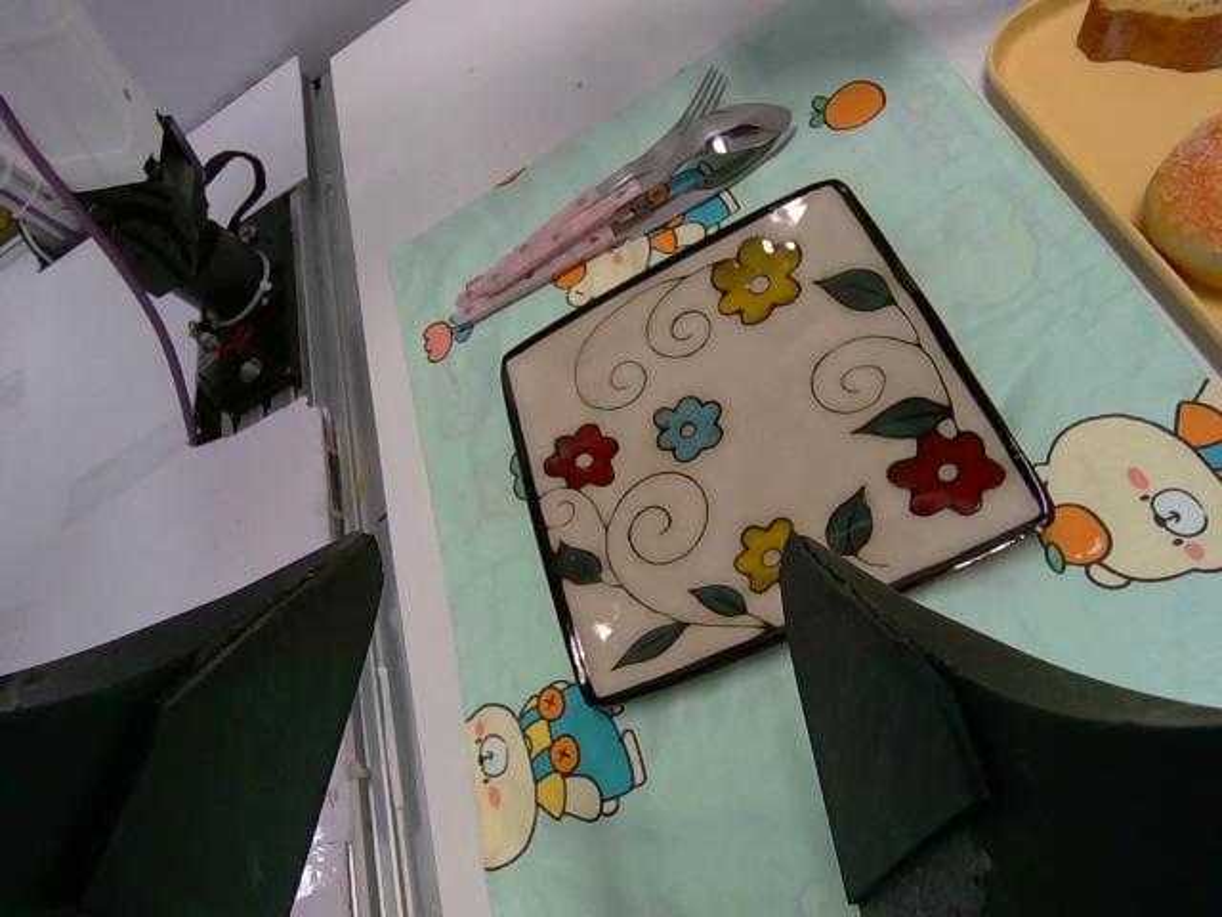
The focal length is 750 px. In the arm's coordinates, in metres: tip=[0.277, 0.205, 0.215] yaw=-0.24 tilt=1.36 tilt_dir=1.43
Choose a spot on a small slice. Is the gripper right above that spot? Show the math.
Small slice: pixel (1165, 33)
Spot straight below the gripper: (784, 702)
Offset right in the picture ≈ 0.205 m
Offset up in the picture ≈ 0.278 m
Picture right, in the arm's axes = (cos(yaw), sin(yaw)) = (cos(-0.24), sin(-0.24)) = (0.971, -0.238)
Picture up, in the arm's axes = (-sin(yaw), cos(yaw)) = (0.238, 0.971)
Move = offset right × picture right + offset up × picture up = 0.205 × (0.971, -0.238) + 0.278 × (0.238, 0.971) = (0.265, 0.221) m
New position = tip + move = (0.277, 0.205) + (0.265, 0.221) = (0.542, 0.426) m
Distance to move = √(0.265² + 0.221²) = 0.345 m
Lined up (within 0.02 m)? 0.345 ≥ 0.02, so no
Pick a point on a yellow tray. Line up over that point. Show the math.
Yellow tray: pixel (1110, 119)
Spot straight below the gripper: (784, 702)
Offset right in the picture ≈ 0.180 m
Offset up in the picture ≈ 0.252 m
Picture right, in the arm's axes = (cos(yaw), sin(yaw)) = (cos(-0.24), sin(-0.24)) = (0.971, -0.238)
Picture up, in the arm's axes = (-sin(yaw), cos(yaw)) = (0.238, 0.971)
Move = offset right × picture right + offset up × picture up = 0.180 × (0.971, -0.238) + 0.252 × (0.238, 0.971) = (0.235, 0.202) m
New position = tip + move = (0.277, 0.205) + (0.235, 0.202) = (0.512, 0.407) m
Distance to move = √(0.235² + 0.202²) = 0.310 m
Lined up already (within 0.02 m)? 0.310 ≥ 0.02, so no
